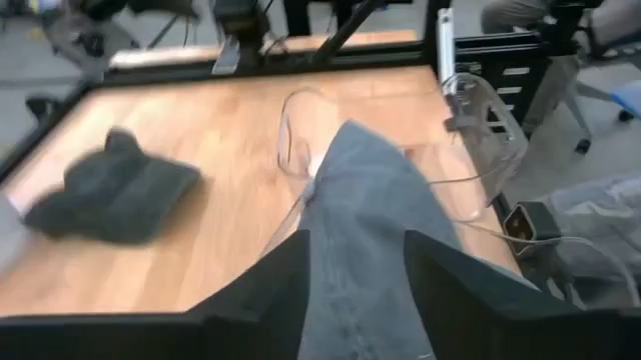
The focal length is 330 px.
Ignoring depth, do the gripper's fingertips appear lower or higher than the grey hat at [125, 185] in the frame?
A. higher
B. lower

B.

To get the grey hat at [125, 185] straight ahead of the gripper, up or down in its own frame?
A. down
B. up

A.

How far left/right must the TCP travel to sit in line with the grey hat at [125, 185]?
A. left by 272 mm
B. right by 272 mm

A.

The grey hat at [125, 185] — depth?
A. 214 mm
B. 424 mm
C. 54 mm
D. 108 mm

B.

